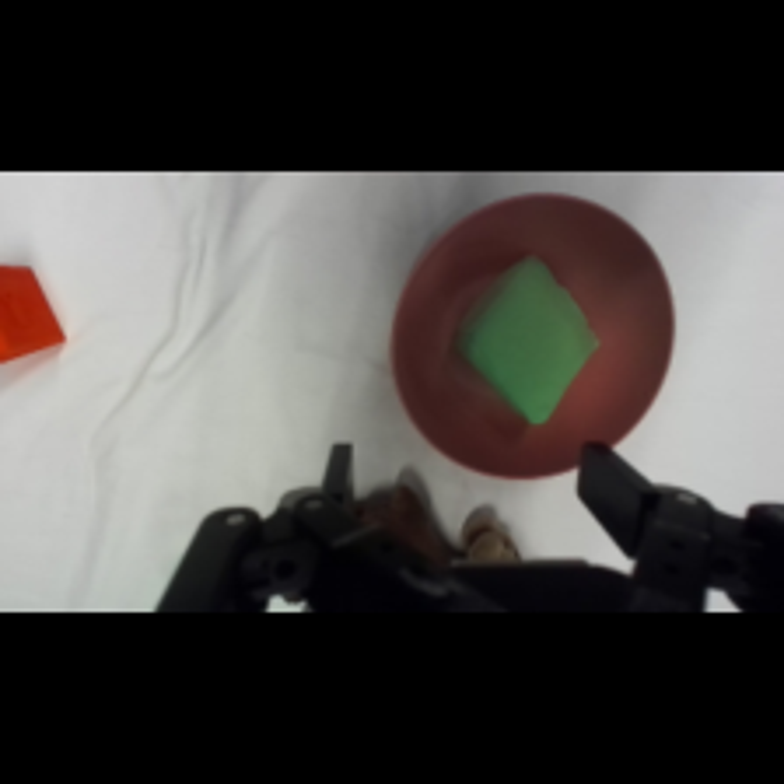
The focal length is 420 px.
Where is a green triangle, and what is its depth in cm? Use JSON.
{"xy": [530, 341], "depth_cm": 28.0}
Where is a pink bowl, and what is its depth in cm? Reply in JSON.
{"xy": [435, 400], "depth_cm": 30.0}
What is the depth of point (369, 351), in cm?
31.4
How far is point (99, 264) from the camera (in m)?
0.295
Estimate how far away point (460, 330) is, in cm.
30.1
